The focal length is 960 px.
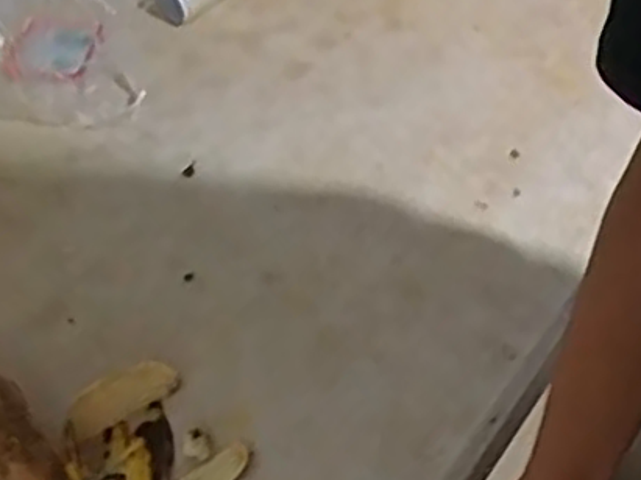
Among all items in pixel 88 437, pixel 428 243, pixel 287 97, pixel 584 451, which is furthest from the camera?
pixel 287 97

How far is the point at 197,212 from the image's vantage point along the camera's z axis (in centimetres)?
78.4

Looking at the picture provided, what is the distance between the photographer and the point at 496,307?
69.7cm

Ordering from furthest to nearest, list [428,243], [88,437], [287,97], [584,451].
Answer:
1. [287,97]
2. [428,243]
3. [88,437]
4. [584,451]

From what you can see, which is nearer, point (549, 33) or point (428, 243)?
point (428, 243)

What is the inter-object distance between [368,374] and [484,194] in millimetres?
189

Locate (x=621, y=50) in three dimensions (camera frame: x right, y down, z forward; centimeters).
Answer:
(14.3, -9.0, 44.8)

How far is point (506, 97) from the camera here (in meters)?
0.836

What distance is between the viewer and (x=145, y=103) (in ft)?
2.808

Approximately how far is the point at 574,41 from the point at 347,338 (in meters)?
0.366

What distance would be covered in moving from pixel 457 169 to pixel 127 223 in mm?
272

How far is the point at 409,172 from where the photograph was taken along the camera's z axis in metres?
0.797

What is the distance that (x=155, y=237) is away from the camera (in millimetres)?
770

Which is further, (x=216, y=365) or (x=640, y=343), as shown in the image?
(x=216, y=365)

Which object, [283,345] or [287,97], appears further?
[287,97]

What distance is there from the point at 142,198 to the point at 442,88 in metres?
0.280

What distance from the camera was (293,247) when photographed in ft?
2.486

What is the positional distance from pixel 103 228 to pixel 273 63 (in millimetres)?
237

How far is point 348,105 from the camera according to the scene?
2.788 feet

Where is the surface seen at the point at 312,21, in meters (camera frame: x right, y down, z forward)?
(-0.008, -0.217, 0.949)

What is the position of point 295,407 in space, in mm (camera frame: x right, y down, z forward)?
(-17, 114, 667)

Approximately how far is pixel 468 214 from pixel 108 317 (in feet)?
0.941

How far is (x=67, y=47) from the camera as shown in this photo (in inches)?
35.61
